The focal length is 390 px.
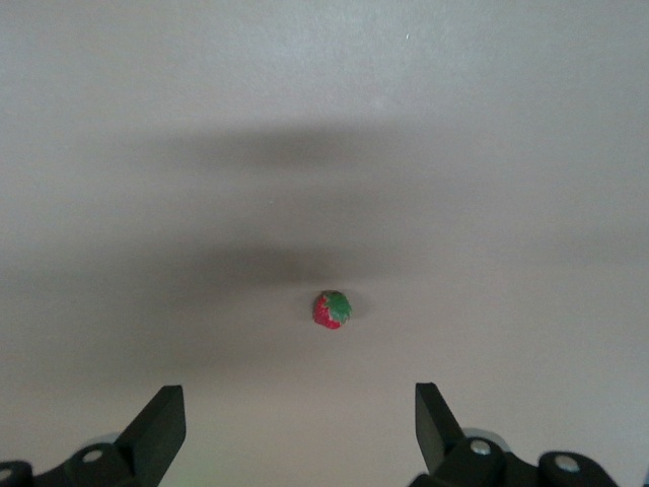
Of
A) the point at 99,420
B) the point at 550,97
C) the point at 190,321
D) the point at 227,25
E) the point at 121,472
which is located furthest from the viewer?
the point at 99,420

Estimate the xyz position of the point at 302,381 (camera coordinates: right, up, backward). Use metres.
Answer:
(-0.025, -0.142, -0.407)

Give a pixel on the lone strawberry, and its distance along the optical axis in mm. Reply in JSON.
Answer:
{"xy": [332, 310], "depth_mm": 351}

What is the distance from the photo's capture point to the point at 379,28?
0.942ft

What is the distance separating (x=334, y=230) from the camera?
34.6 centimetres

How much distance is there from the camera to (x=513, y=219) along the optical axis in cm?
34.5

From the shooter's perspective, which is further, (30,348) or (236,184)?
(30,348)

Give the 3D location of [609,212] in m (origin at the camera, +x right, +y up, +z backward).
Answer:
(0.253, 0.029, -0.348)

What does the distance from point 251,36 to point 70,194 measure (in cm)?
20.2

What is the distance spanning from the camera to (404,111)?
30.9 centimetres

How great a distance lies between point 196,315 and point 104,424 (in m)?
0.18

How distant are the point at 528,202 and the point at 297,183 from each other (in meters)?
0.20

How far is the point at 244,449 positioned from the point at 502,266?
0.34 m

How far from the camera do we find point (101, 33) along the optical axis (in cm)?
28.6

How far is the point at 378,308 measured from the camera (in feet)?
1.23

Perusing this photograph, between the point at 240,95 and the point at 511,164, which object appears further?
the point at 511,164

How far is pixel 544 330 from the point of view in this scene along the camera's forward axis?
387 millimetres

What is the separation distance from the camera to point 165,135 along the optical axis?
1.030ft
